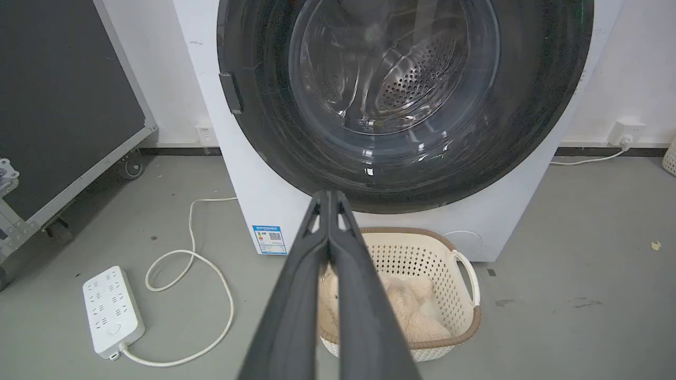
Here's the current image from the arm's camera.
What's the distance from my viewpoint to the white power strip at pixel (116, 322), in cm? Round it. 57 cm
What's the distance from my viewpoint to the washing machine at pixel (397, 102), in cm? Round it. 45 cm
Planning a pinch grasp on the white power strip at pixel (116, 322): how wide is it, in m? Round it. 0.11 m
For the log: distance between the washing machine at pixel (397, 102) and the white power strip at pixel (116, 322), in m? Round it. 0.77 m
